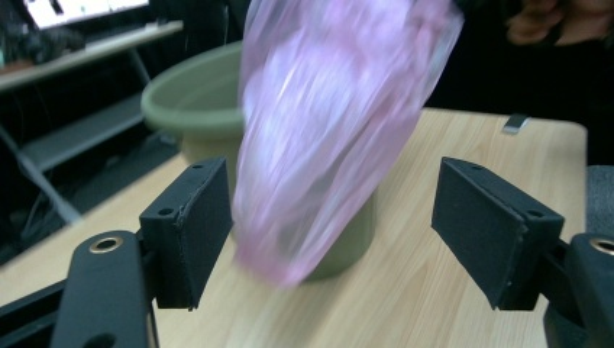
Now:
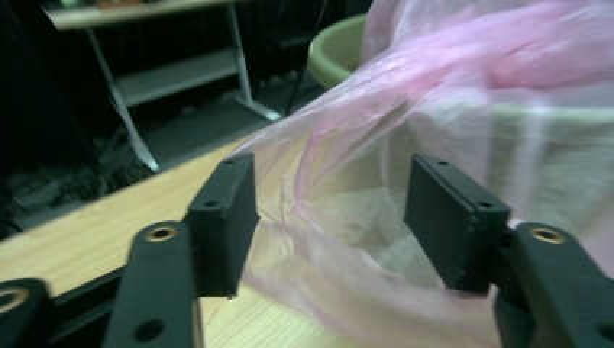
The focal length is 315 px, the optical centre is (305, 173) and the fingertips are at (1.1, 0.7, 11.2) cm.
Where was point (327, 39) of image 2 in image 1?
[161, 88]
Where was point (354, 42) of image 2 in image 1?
[197, 82]
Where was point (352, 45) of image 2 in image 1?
[192, 86]
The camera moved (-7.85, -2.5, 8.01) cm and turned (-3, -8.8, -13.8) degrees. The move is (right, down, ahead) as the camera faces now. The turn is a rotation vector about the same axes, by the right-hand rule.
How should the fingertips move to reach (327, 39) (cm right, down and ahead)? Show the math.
Same point in image 1: (161, 88)
Lens distortion: small
With the camera's turn undone = (161, 88) rotated by (3, 8.8, 13.8) degrees = (239, 50)
Disparity in x = 239 − 327 = -88 px
Pixels from centre = 239 − 305 = -66 px
Depth = (focal length × move right − pixels from centre × move ahead) / disparity = (315 × (-7.85) − (-66) × 8.01) / (-88) = (-2472.75 − (-528.66)) / (-88) = -1944.09 / (-88) = 22.1 cm
Right of the camera = (x − centre x) × depth / focal length = (327 − 305) × 22.1 / 315 = 1.5 cm
Down from the camera = (y − centre y) × depth / focal length = (39 − 173) × 22.1 / 315 = -9.4 cm
Offset = (right, down, depth) − fingertips = (1.5, -9.4, 22.1) − (1.1, 0.7, 11.2) = (0.4, -10.1, 10.9) cm
Between the fingers? no
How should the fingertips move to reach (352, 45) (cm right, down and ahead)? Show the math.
Same point in image 1: (192, 86)
Lens distortion: small
With the camera's turn undone = (192, 86) rotated by (3, 8.8, 13.8) degrees = (267, 53)
Disparity in x = 267 − 352 = -85 px
Pixels from centre = 267 − 305 = -38 px
Depth = (focal length × move right − pixels from centre × move ahead) / disparity = (315 × (-7.85) − (-38) × 8.01) / (-85) = (-2472.75 − (-304.38)) / (-85) = -2168.37 / (-85) = 25.5 cm
Right of the camera = (x − centre x) × depth / focal length = (352 − 305) × 25.5 / 315 = 3.8 cm
Down from the camera = (y − centre y) × depth / focal length = (45 − 173) × 25.5 / 315 = -10.4 cm
Offset = (right, down, depth) − fingertips = (3.8, -10.4, 25.5) − (1.1, 0.7, 11.2) = (2.7, -11.1, 14.3) cm
Between the fingers? no
